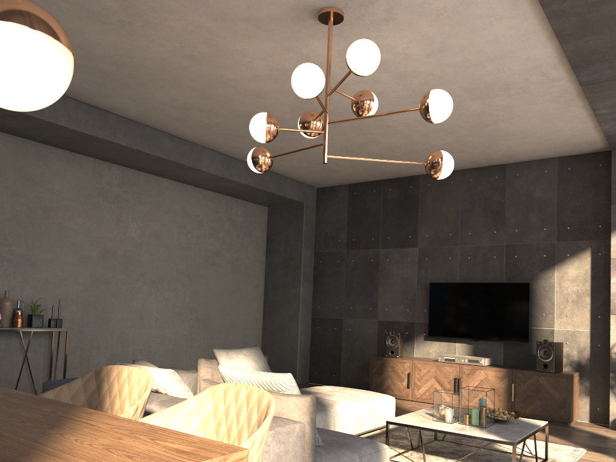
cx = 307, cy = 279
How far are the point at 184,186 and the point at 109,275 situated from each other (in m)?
1.67

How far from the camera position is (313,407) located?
2560 mm

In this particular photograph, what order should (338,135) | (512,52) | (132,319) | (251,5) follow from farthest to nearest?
(132,319) → (338,135) → (512,52) → (251,5)

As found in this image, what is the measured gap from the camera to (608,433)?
17.6 feet

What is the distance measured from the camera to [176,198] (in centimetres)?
707

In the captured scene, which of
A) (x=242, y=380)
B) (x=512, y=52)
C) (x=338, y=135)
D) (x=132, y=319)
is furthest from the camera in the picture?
(x=132, y=319)

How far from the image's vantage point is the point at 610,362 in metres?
5.66

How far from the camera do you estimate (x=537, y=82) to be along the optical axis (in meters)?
4.37

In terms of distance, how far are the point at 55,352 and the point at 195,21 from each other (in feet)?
12.6

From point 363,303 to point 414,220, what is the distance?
1398mm

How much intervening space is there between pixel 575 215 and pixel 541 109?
174cm

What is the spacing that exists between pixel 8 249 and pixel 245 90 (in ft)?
9.45

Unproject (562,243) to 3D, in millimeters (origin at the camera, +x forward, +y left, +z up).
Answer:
(6202, -2974, 425)

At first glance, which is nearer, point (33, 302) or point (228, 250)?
point (33, 302)

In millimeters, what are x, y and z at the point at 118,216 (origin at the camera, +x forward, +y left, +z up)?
(6364, 2274, 760)

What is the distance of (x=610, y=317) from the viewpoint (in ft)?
19.2

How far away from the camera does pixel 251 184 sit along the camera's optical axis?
23.5ft

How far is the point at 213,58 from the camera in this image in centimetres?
418

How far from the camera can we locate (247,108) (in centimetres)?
520

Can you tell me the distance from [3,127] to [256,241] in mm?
3949

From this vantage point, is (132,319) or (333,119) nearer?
(333,119)

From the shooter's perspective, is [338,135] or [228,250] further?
[228,250]

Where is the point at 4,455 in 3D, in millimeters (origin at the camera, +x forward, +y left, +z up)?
(1098, 627, -364)
